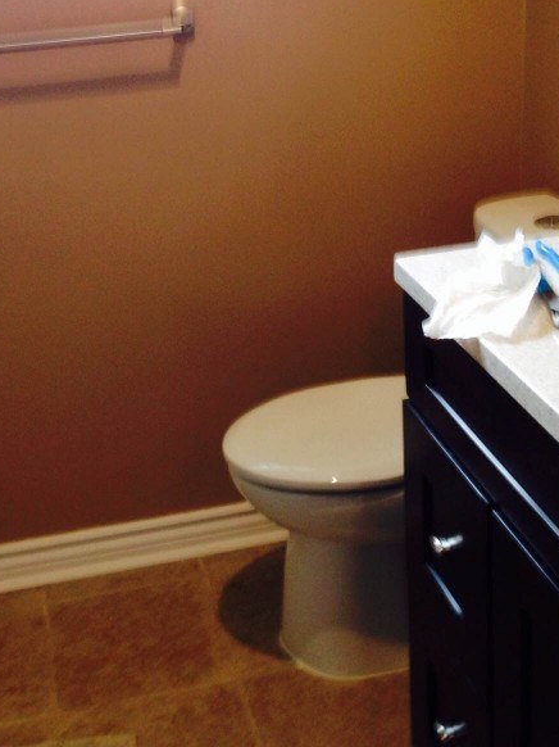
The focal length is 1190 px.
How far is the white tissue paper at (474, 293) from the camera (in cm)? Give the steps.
Edge pixels: (522, 236), (426, 336)
Physical size ≈ 15.5 cm
Size in the image = √((522 − 426)² + (336 − 236)²) = 139 px
Depth = focal length × physical size ÷ size in the image = 1190 × 15.5 ÷ 139 = 132.7 cm
